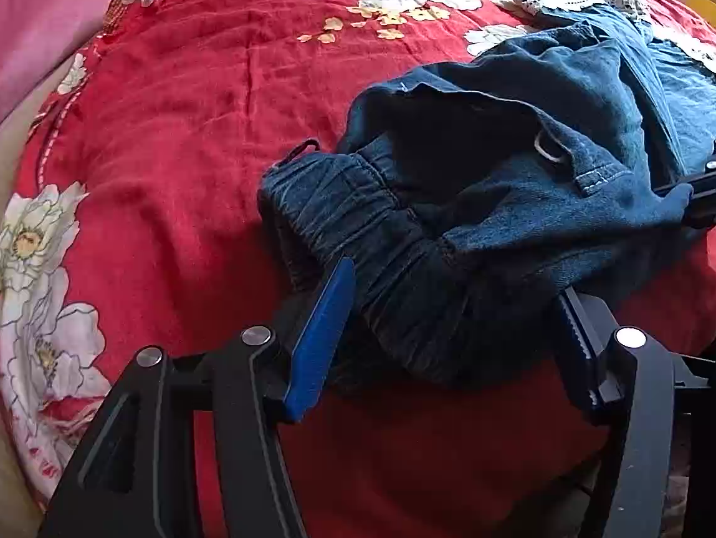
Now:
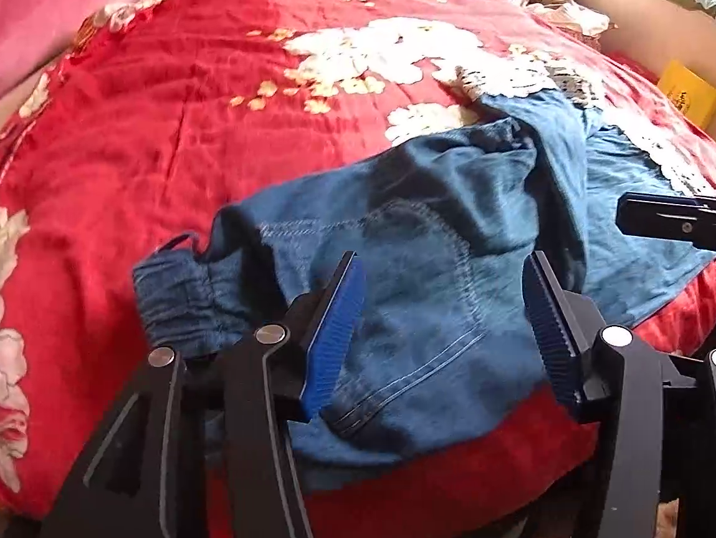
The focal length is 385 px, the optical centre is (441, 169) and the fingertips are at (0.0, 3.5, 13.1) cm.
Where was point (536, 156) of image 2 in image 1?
[619, 53]
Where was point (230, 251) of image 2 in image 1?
[372, 137]
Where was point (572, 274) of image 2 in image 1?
[673, 159]
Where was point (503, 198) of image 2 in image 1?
[608, 86]
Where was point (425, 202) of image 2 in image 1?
[546, 89]
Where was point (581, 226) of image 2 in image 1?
[668, 119]
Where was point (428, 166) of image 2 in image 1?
[539, 61]
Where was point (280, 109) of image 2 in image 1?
[353, 40]
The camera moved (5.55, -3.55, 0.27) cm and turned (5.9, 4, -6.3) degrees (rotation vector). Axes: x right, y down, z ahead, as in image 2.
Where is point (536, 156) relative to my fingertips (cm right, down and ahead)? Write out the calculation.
Match in image 1: (619, 53)
Lens distortion: too large to triangulate
Depth by eye ≈ 27.7 cm
Right of the camera ≈ 7.0 cm
Down from the camera ≈ -0.9 cm
From the fingertips = (right, down, depth) − fingertips = (7.0, -0.9, 27.7) − (0.0, 3.5, 13.1) = (7.0, -4.4, 14.6) cm
Between the fingers? no
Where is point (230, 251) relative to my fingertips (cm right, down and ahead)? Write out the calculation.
Match in image 1: (372, 137)
Lens distortion: too large to triangulate
Depth by eye ≈ 15.2 cm
Right of the camera ≈ -9.5 cm
Down from the camera ≈ 3.7 cm
From the fingertips = (right, down, depth) − fingertips = (-9.5, 3.7, 15.2) − (0.0, 3.5, 13.1) = (-9.5, 0.2, 2.1) cm
Between the fingers? no
